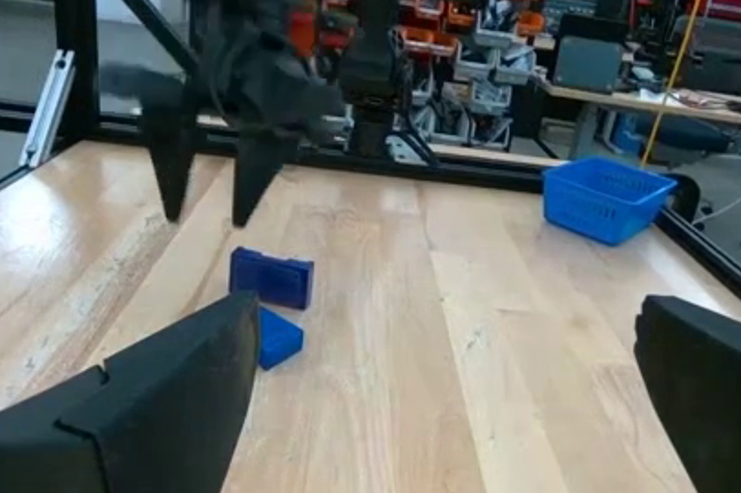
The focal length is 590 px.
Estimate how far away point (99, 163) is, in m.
0.669
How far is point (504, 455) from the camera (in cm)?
33.3
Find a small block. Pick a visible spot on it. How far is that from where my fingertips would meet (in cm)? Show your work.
Where the fingertips would meet: at (445, 314), depth ≈ 10.9 cm
Small block: at (278, 276), depth ≈ 43.7 cm
Ahead = object depth − fingertip depth = 43.7 − 10.9 = 32.8 cm
Right of the fingertips ≈ -9.2 cm
Down from the fingertips ≈ 2.8 cm
Total distance = √(ahead² + right² + down²) = √(32.8² + (-9.2)² + 2.8²) = 34.2 cm
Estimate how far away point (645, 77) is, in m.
2.278
